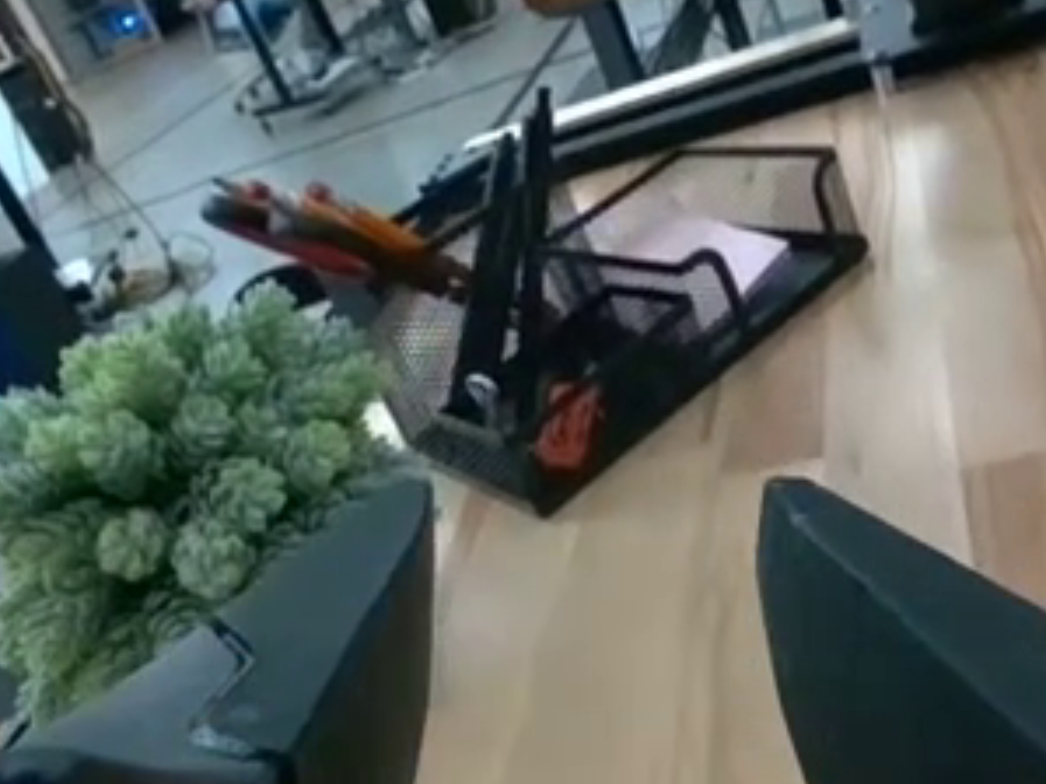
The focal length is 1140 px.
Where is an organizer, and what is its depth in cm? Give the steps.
Pixel: (652, 320)
Edge pixels: (397, 422), (853, 216)
Apparent size = √((853 - 397)² + (422 - 216)²) = 500 px
Actual size ≈ 22.4 cm
Distance = focal length × actual size / apparent size = 1140 × 22.4 / 500 = 51.1 cm
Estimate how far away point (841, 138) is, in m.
0.659
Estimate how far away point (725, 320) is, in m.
0.481
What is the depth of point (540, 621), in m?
0.386
